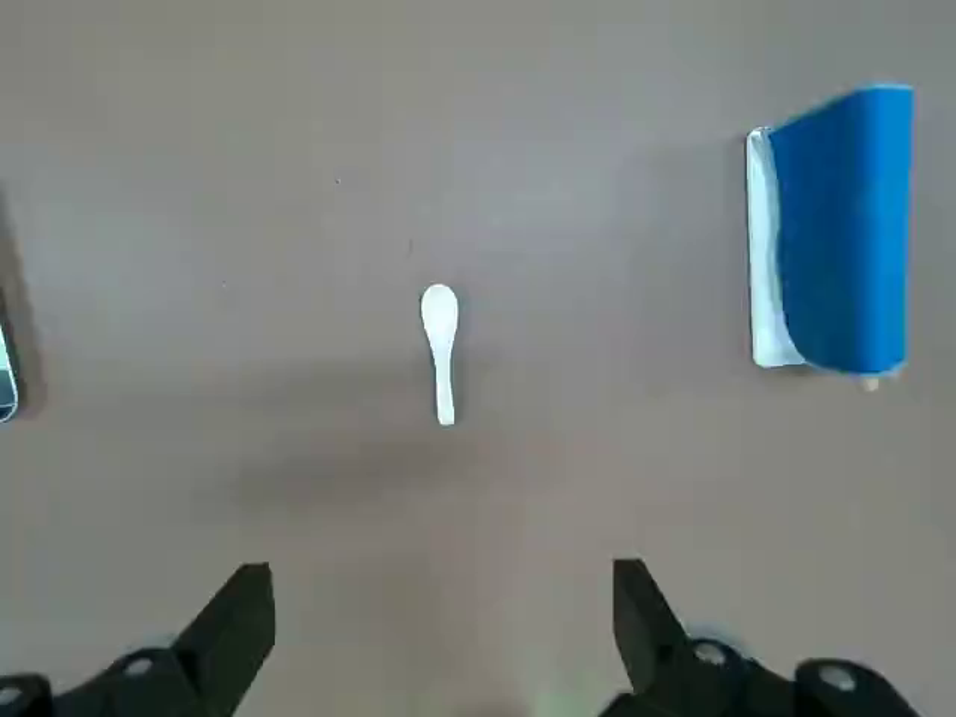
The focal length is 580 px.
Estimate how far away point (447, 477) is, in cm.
62.7
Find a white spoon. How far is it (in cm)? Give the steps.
Position in the image: (439, 305)
Endpoints: (439, 284), (439, 423)
Size in pixels = 423 - 284 = 139 px
Actual size ≈ 14.6 cm
Distance from the camera = focal length × actual size / size in pixels = 580 × 14.6 / 139 = 60.9 cm
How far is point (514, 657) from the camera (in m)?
0.663
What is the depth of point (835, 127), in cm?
49.4
